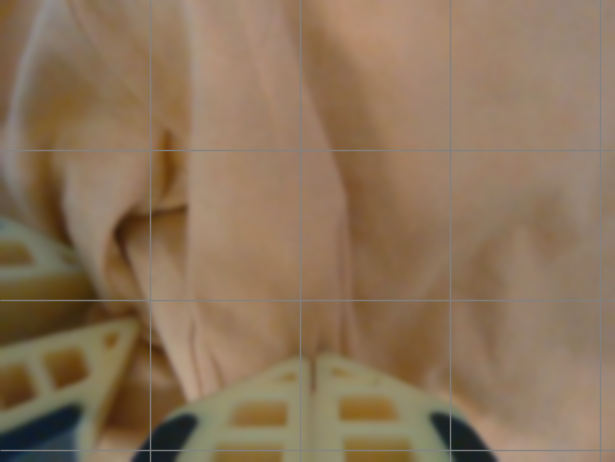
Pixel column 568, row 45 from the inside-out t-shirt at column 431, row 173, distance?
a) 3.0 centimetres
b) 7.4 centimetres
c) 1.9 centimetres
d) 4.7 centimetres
d) 4.7 centimetres
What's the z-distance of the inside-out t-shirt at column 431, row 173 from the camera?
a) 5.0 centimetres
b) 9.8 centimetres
b) 9.8 centimetres
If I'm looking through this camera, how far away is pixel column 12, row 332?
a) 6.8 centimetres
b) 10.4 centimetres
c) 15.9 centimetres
b) 10.4 centimetres
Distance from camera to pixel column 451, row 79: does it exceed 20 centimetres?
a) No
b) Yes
a) No
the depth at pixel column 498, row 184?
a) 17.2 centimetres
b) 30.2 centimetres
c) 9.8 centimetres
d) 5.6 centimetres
c) 9.8 centimetres
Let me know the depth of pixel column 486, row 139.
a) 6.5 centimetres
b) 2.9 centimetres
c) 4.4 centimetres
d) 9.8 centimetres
d) 9.8 centimetres
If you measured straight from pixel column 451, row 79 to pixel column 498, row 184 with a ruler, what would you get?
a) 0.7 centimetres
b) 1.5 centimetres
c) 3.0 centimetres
c) 3.0 centimetres
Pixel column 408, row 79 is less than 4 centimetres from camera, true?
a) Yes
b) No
b) No
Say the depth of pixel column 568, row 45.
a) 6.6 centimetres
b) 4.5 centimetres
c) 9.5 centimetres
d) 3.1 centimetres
c) 9.5 centimetres
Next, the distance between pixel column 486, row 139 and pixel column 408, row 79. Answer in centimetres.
2.6 centimetres
